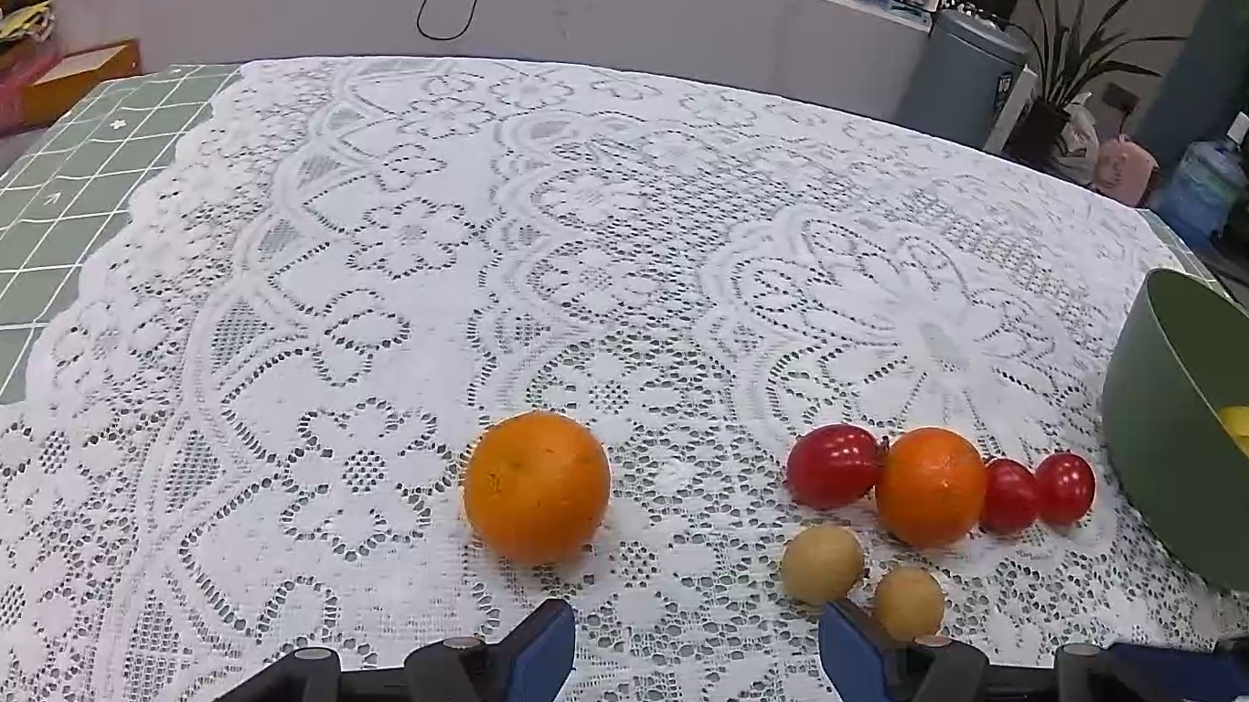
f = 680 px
What width must the gripper clear to close on the orange? In cm, please. Return JSON.
Answer: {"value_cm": 4.4}
Need depth of the orange from the camera. In cm, please. Return JSON.
Answer: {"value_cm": 19.1}
